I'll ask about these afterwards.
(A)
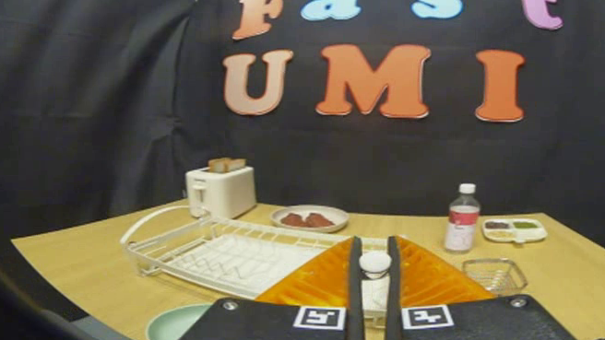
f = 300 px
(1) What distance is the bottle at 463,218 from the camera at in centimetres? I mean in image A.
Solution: approximately 49.7 cm
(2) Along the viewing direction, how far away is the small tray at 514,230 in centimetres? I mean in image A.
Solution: approximately 59.0 cm
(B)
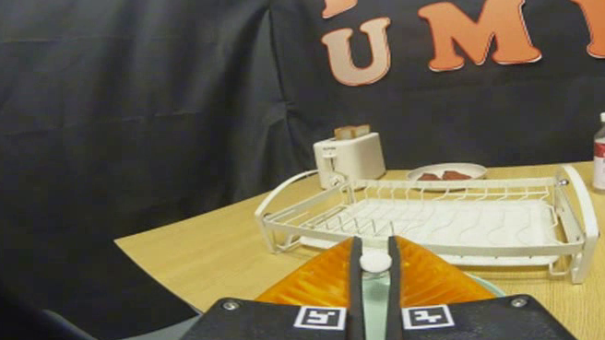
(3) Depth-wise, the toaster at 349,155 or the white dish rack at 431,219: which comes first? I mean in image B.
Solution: the white dish rack
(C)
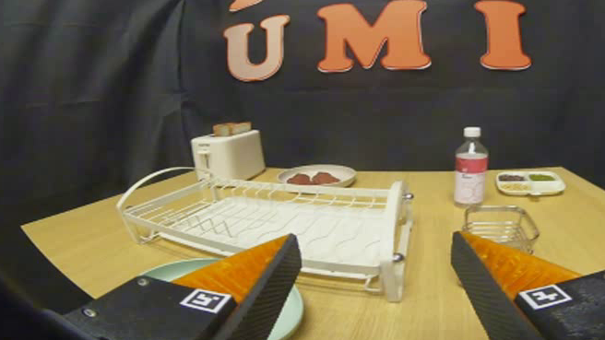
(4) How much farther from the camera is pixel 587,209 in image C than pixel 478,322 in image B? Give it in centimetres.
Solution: 30.4 cm
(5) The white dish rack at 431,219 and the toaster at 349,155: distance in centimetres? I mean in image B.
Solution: approximately 30.8 cm
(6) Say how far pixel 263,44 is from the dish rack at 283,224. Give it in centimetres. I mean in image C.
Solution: approximately 72.8 cm
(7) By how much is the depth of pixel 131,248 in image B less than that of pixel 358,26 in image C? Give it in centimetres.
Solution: 30.4 cm
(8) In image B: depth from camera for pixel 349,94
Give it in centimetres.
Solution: approximately 99.3 cm
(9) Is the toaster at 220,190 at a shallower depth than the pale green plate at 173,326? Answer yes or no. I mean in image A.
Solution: no
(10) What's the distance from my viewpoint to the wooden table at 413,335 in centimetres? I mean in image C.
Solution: approximately 21.7 cm
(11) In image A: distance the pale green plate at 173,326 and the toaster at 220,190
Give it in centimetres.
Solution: approximately 46.6 cm
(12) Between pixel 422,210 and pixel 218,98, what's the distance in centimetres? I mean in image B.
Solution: approximately 82.1 cm
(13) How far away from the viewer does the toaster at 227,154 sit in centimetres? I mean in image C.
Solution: approximately 73.2 cm
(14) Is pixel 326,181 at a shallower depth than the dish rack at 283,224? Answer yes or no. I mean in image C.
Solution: no
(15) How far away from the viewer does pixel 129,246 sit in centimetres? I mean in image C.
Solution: approximately 41.3 cm
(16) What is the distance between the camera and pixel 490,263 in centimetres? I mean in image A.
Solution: approximately 47.5 cm
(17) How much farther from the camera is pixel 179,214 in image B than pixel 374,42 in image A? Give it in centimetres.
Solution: 12.5 cm
